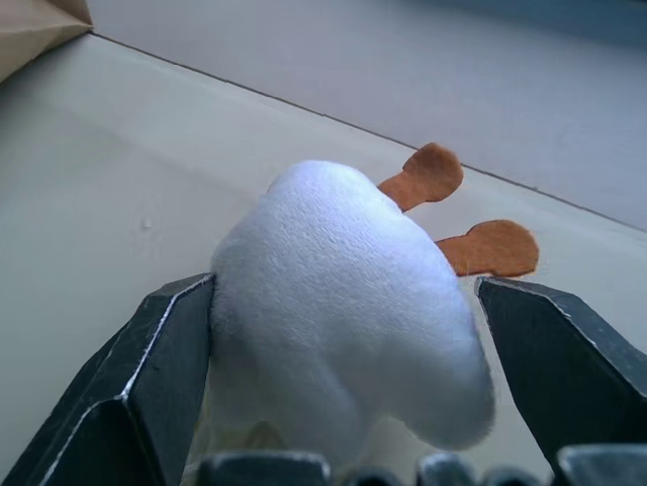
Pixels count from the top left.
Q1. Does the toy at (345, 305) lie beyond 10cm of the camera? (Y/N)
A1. N

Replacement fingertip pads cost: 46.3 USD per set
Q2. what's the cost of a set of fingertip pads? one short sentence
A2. A set of fingertip pads costs 46.3 USD.

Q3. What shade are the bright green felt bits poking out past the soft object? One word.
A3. Brown

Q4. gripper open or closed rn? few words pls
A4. Open, jaws apart

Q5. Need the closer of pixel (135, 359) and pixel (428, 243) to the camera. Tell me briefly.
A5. Of pixel (135, 359) and pixel (428, 243), the camera is closer to pixel (135, 359).

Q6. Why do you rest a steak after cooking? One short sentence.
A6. Resting lets the juices settle so less runs out when you cut it.

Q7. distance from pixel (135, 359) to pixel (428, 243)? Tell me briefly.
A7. Going straight from pixel (135, 359) to pixel (428, 243) covers 6.2cm.

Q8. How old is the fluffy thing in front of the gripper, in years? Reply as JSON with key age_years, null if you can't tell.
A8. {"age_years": null}

